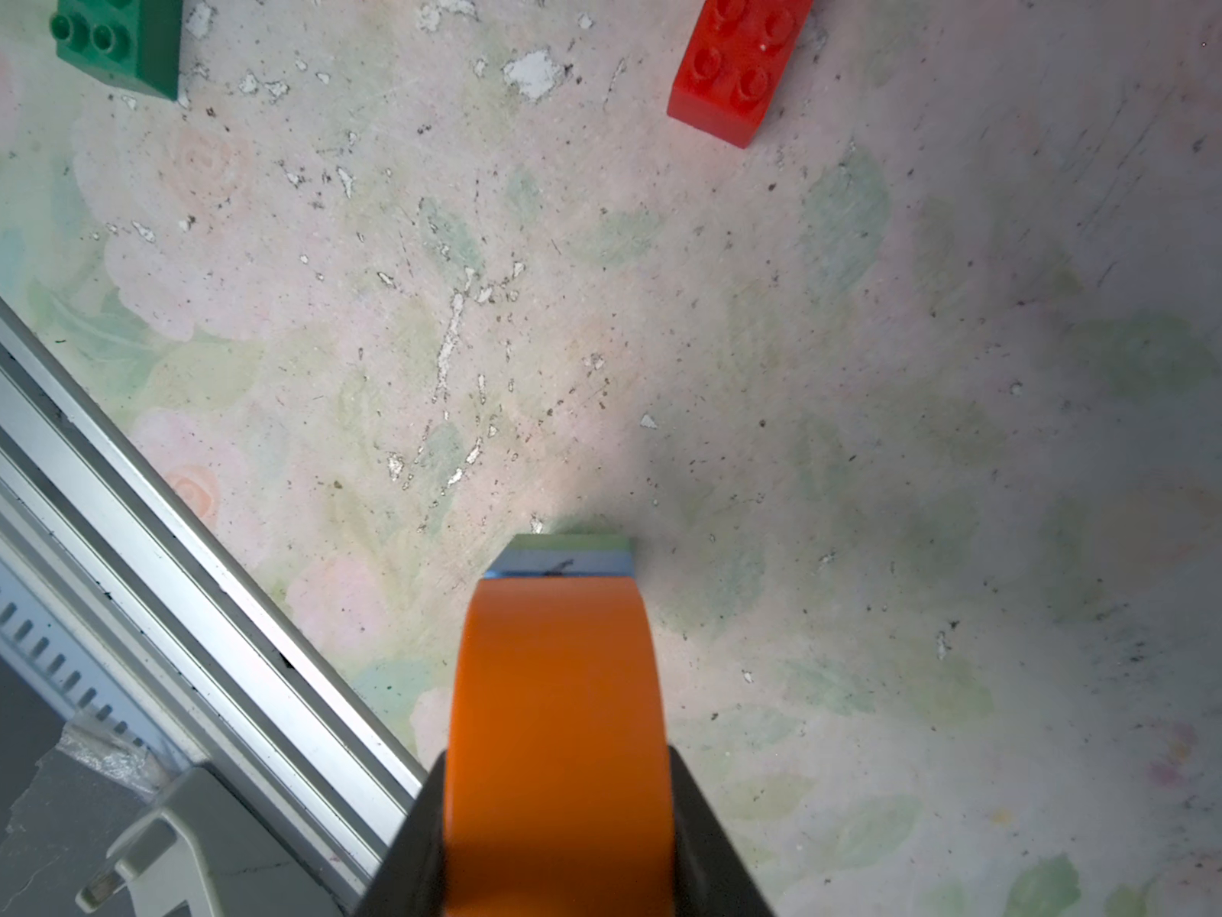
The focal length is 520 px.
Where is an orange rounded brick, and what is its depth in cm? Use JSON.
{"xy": [556, 716], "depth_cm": 7.6}
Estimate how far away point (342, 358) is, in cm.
22.0
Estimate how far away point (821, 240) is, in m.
0.194
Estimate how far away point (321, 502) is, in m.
0.233
